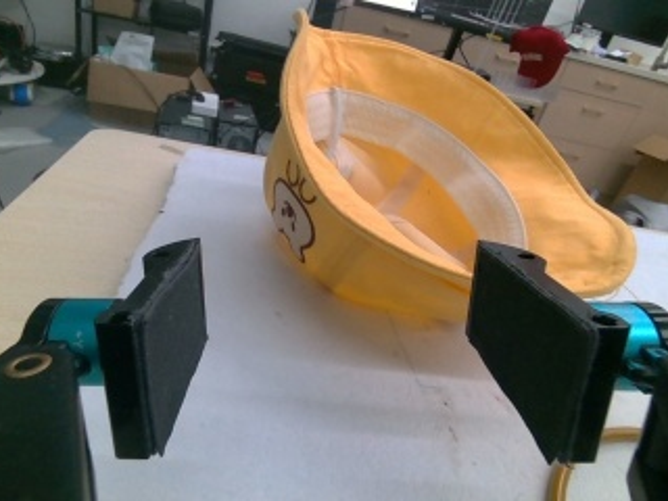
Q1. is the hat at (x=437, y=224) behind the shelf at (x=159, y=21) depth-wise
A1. No

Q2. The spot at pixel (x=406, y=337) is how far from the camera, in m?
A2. That's 0.237 meters.

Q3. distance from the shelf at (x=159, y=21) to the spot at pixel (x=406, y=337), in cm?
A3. I'd say 285.7 centimeters.

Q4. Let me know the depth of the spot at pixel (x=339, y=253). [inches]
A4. About 8.4 inches from the camera.

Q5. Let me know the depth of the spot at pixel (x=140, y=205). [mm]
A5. Around 318 millimeters.

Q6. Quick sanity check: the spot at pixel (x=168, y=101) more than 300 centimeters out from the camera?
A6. No

